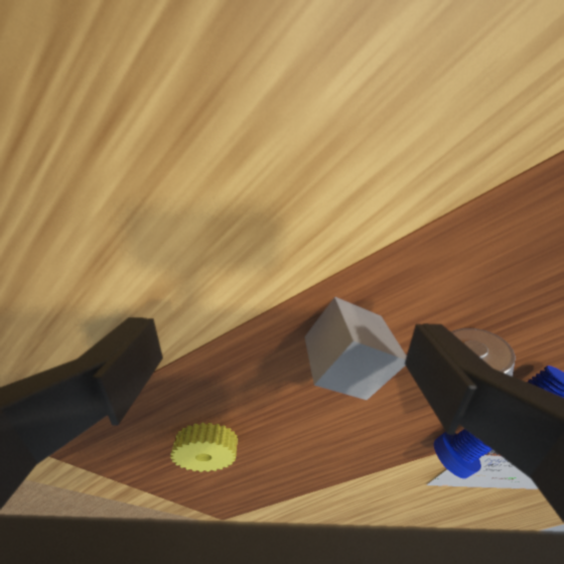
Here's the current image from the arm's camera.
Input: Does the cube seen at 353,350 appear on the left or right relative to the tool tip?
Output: Right
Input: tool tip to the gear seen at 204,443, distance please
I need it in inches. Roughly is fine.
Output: 5 inches
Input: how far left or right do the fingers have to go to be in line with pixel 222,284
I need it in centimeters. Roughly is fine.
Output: Left: 3 centimeters
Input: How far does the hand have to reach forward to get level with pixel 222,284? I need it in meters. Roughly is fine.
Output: 0.03 meters
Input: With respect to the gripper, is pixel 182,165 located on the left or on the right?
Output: Left
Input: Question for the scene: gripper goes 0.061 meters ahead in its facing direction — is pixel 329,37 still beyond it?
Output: No
